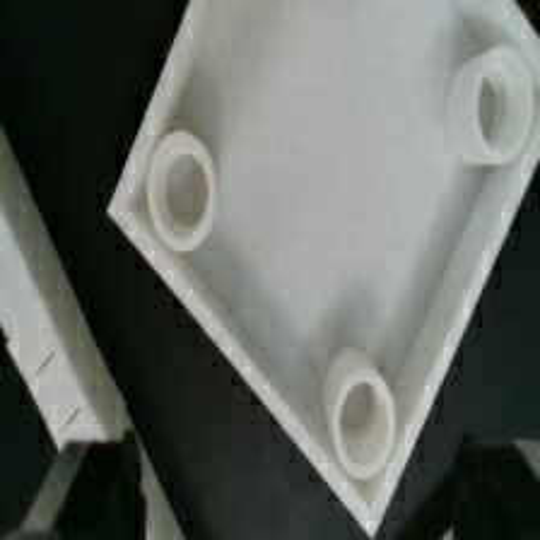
**Question:** Quick check: how far is the white bar located at (37, 302) from the panel located at (314, 230) in centimeters?
**Answer:** 14.5

**Question:** Report the depth value at the surface at (271, 160). Give it in centimeters.
**Answer:** 21.3

**Question:** Checking: how far is the panel located at (314, 230) from my camera right now in centimeters?
**Answer:** 21.8

**Question:** Tell me the distance between the camera and the surface at (386, 32). Give it in centimeters.
**Answer:** 21.2

**Question:** Quick one: depth of the white bar located at (37, 302) in centimeters?
**Answer:** 18.9

